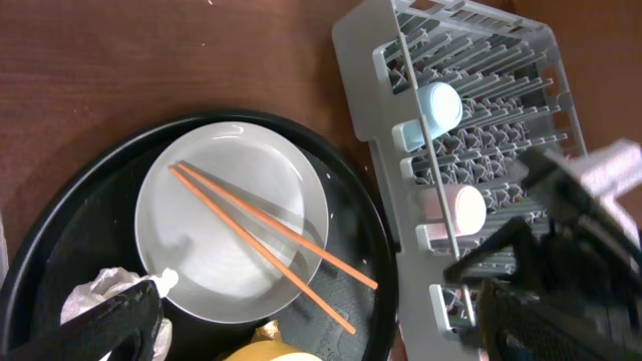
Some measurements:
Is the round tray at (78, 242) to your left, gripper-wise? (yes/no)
Yes
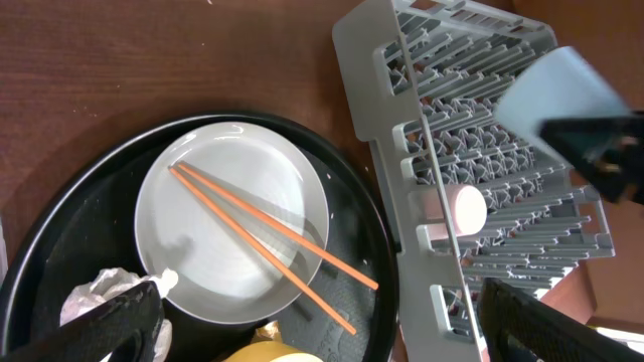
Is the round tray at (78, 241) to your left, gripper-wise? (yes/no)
Yes
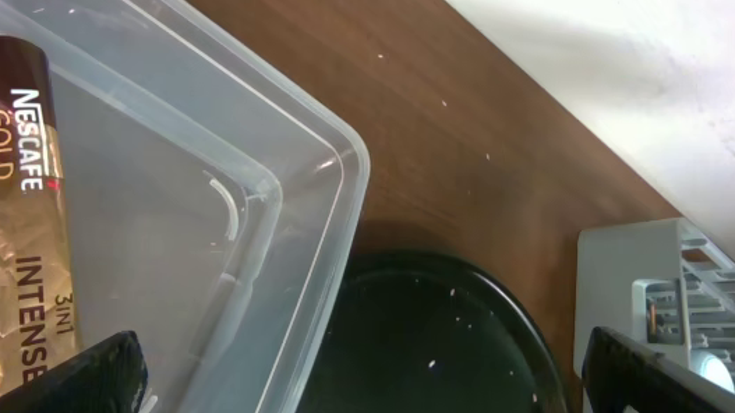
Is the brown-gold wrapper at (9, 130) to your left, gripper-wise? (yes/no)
Yes
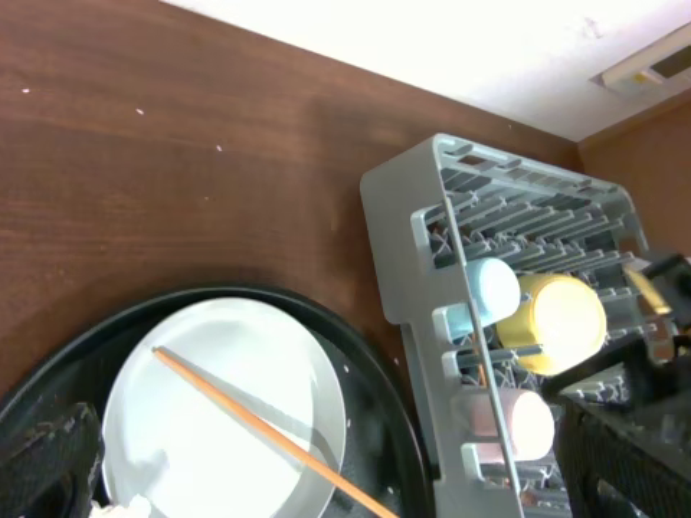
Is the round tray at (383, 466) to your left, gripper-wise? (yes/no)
No
